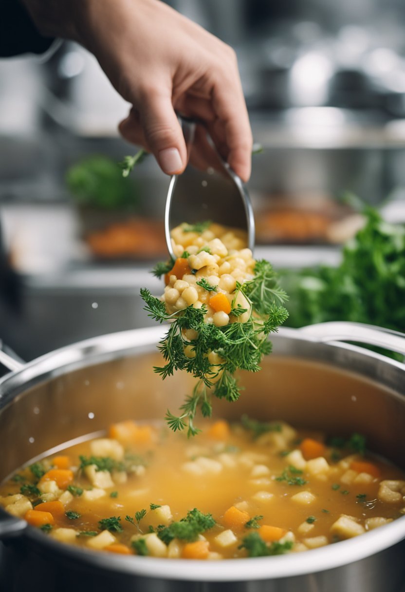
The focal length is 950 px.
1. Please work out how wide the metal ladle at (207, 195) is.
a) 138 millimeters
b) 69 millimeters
b
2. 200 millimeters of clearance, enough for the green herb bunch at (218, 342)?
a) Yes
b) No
a
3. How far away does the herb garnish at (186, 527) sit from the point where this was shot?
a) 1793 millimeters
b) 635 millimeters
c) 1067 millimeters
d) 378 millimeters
b
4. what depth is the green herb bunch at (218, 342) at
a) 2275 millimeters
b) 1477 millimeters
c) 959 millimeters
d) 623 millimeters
d
